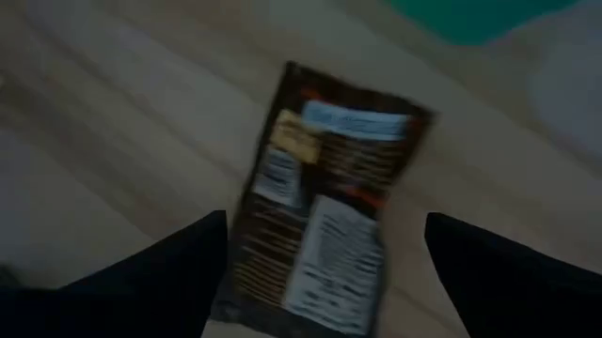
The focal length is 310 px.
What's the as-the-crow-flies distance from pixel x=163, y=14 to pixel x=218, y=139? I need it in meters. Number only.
0.070
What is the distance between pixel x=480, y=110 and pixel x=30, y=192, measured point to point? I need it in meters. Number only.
0.230
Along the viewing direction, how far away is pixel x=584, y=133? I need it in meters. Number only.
0.135
